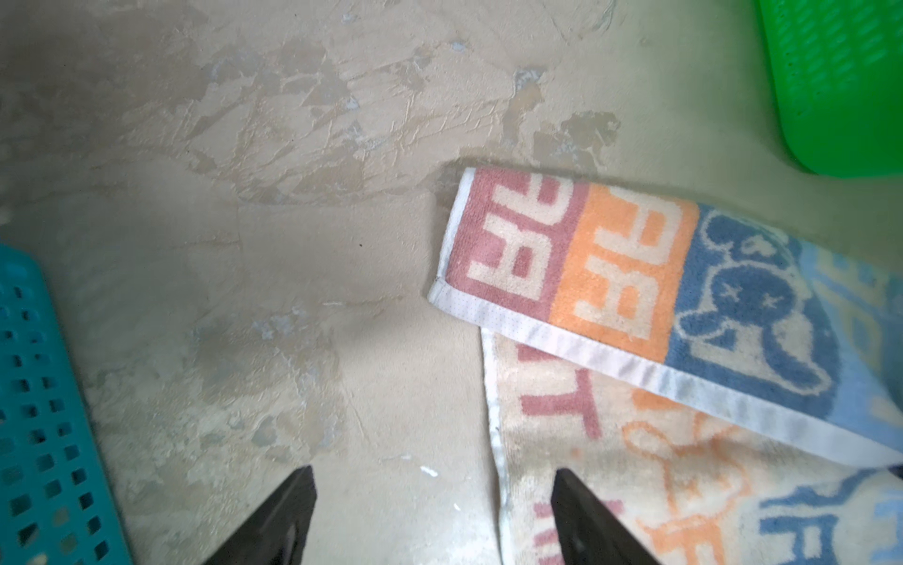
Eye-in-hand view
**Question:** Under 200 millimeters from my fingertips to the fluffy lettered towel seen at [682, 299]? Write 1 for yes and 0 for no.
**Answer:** 1

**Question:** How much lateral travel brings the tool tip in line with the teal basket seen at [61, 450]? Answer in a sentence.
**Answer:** The lateral shift required before the jaws line up with the teal basket seen at [61, 450] is 164 millimeters left.

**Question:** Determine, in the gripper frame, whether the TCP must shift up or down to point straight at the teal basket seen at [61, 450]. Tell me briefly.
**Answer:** It's down.

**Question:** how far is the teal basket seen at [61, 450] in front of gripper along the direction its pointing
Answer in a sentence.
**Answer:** Along the gripper's pointing direction, the teal basket seen at [61, 450] lies ahead of the fingertips by 32 millimeters.

